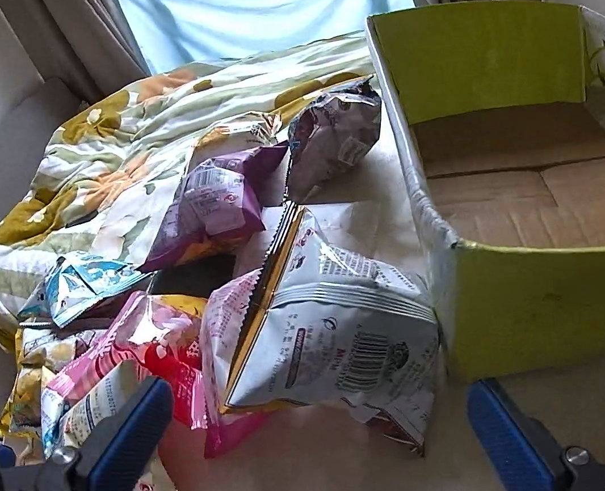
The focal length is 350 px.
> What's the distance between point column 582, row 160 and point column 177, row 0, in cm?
Approximately 166.7 cm
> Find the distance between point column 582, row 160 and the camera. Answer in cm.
Approximately 23.6 cm
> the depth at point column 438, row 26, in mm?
Approximately 272 mm
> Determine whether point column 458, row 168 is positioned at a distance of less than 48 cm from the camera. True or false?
True
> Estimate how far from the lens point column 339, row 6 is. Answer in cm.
Approximately 127.1 cm
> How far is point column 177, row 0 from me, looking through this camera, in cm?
Approximately 123.0 cm
